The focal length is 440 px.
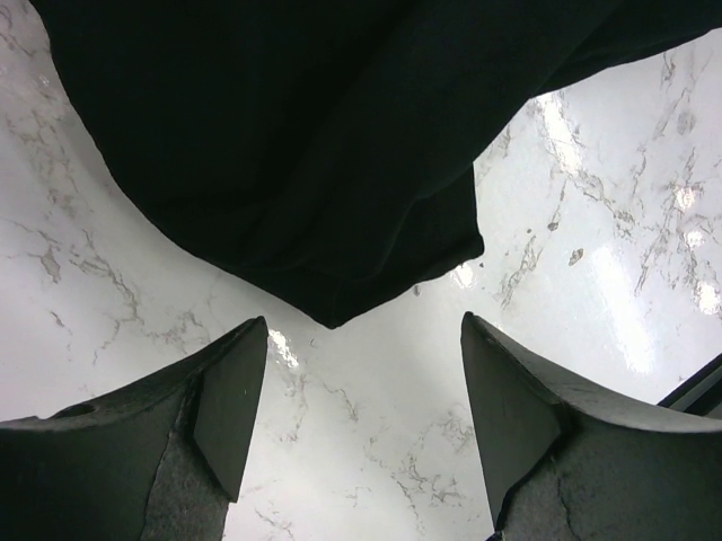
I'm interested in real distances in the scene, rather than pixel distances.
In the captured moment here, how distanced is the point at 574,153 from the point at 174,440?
0.217 meters

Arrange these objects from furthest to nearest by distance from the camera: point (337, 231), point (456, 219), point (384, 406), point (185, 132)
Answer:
point (384, 406), point (456, 219), point (337, 231), point (185, 132)

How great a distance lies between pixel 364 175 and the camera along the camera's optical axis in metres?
0.171

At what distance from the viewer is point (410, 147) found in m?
0.171

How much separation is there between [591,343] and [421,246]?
13.7cm

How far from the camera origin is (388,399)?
227mm

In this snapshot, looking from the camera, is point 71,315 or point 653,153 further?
point 653,153

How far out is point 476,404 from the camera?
0.129 metres

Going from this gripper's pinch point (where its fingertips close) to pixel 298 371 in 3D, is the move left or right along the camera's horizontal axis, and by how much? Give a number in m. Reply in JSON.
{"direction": "left", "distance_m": 0.030}

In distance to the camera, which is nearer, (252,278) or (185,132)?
(185,132)

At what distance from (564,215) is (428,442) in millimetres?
142

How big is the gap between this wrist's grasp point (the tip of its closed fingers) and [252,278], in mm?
55

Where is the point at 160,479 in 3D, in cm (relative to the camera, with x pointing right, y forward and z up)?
(-3.5, 7.3, -3.5)

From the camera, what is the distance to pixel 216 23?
14.7cm

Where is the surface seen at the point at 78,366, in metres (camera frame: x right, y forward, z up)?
(-0.116, 0.176, -0.038)

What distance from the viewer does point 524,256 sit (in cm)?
22.7

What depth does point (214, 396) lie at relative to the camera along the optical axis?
9.9 centimetres

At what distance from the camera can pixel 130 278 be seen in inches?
6.81

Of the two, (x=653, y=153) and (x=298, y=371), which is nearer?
(x=298, y=371)

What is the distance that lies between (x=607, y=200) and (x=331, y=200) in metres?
0.155

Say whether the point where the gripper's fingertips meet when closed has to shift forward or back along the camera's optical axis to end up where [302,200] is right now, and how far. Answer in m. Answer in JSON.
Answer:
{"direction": "forward", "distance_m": 0.020}

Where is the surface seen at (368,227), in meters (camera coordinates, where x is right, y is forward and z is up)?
(0.000, 0.174, 0.018)

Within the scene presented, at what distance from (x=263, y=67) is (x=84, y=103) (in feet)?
0.200

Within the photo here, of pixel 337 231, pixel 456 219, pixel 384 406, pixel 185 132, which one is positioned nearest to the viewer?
pixel 185 132

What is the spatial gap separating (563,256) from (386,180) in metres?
0.119

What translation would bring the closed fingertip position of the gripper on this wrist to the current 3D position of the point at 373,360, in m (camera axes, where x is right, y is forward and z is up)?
(0.005, 0.068, -0.024)

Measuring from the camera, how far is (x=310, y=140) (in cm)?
16.9
